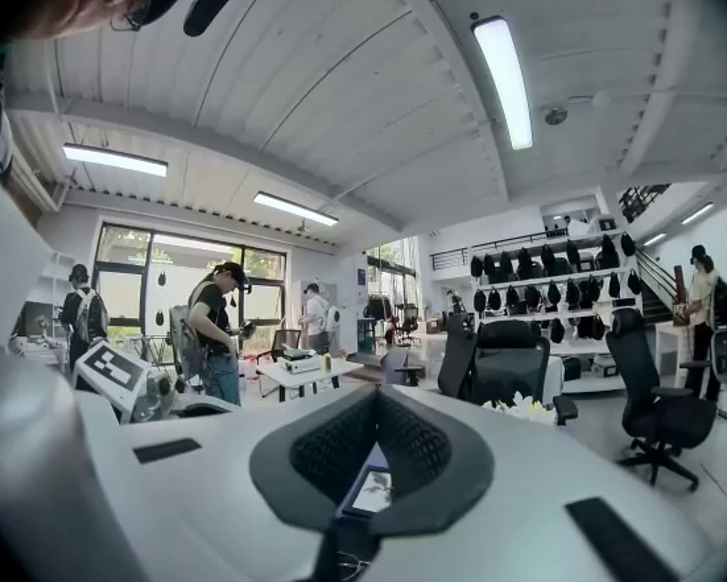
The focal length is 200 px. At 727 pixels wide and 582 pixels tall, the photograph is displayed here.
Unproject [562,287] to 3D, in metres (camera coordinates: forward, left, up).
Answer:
(1.640, -2.251, 0.041)

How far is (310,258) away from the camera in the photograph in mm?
4449

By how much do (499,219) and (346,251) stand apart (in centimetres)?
571.3

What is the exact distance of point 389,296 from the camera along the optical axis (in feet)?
17.143

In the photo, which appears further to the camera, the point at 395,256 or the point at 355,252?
the point at 395,256

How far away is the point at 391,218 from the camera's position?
134.58 inches

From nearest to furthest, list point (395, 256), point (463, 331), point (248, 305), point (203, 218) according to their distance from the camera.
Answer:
point (463, 331)
point (203, 218)
point (248, 305)
point (395, 256)

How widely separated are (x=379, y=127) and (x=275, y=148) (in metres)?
1.105

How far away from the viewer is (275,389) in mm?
2896

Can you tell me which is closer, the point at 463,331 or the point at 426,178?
the point at 463,331

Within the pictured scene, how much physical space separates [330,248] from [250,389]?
3.378 meters

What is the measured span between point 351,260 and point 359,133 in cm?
358.6

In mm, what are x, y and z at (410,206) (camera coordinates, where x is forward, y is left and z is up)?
(3081, -771, 1403)

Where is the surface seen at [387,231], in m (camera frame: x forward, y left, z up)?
(3.796, -0.457, 1.170)

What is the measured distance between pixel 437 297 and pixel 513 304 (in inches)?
178.43

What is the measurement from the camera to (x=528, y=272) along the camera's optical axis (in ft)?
6.180

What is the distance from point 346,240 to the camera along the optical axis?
455.0 centimetres

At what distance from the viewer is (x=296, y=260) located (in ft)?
13.847

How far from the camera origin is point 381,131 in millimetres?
1620

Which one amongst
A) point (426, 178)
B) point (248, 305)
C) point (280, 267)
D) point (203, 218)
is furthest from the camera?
point (280, 267)

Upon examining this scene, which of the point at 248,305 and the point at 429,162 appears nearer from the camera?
the point at 429,162

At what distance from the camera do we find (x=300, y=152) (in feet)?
6.145

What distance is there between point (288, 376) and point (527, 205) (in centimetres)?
364.9
